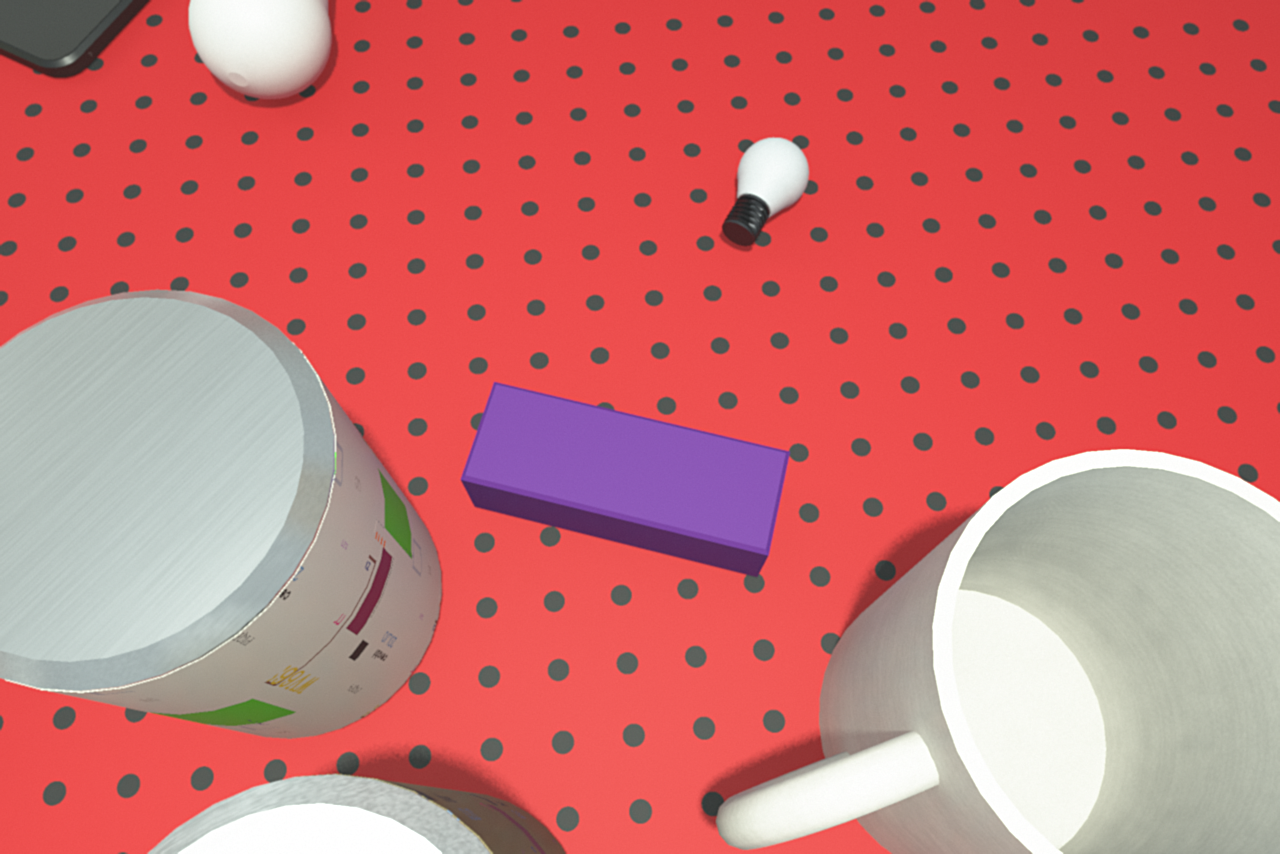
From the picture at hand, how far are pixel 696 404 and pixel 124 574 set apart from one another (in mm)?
170

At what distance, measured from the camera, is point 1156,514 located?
186 millimetres

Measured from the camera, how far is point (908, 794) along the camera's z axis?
163 millimetres

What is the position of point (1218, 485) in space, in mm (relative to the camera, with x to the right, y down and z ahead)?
(103, 10, 168)

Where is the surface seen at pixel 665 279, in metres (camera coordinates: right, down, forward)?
(0.008, -0.047, 0.304)

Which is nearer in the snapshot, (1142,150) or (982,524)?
(982,524)

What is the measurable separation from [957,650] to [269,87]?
0.27 meters

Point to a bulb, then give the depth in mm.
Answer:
(765,187), 295 mm

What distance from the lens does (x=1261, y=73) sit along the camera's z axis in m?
0.34

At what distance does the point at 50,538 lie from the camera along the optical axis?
157 mm

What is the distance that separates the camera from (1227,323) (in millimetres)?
299

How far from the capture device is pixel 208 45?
29.9 cm

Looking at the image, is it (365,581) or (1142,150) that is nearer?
(365,581)

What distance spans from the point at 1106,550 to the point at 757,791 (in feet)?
0.32

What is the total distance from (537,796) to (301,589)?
10.9 centimetres

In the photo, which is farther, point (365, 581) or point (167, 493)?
point (365, 581)

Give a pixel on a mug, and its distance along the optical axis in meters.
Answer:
(1060, 678), 0.253 meters

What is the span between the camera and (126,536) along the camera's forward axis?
157 mm

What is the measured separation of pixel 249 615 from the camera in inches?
6.14
